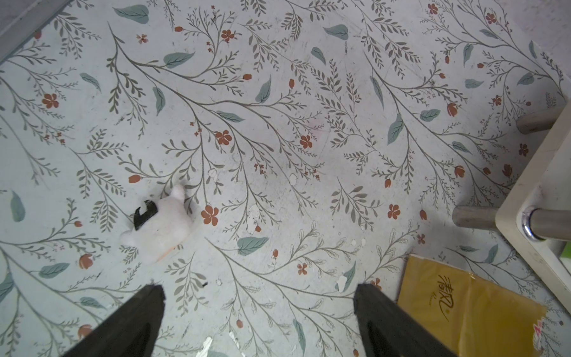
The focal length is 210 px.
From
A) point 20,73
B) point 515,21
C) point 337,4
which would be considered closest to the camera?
point 20,73

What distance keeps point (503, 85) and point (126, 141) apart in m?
0.462

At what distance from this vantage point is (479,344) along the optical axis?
0.182 meters

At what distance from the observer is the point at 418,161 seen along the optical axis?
0.269 m

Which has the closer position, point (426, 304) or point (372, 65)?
point (426, 304)

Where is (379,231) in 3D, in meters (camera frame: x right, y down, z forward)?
(0.102, 0.055, 0.249)

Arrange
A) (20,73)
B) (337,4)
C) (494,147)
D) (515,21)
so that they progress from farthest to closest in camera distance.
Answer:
(515,21) → (494,147) → (337,4) → (20,73)

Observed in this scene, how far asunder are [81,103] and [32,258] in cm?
13.6

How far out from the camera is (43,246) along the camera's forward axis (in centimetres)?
16.7

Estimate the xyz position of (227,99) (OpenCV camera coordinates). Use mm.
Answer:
(-62, -78, 217)

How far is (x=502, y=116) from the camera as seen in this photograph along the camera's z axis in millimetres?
305

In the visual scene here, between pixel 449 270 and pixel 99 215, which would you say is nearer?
pixel 99 215

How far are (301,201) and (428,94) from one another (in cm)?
20.6

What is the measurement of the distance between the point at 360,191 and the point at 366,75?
0.129m

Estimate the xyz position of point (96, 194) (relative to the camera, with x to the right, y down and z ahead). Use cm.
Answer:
(-17.5, 1.4, 18.0)

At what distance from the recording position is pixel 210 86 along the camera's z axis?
0.702 ft

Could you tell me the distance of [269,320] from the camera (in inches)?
8.32

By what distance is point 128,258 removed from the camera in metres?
0.183

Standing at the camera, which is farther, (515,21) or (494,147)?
(515,21)

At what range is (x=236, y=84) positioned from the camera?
0.725 ft

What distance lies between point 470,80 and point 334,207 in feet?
0.799

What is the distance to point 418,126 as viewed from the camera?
0.273 m

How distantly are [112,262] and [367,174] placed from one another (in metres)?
0.270
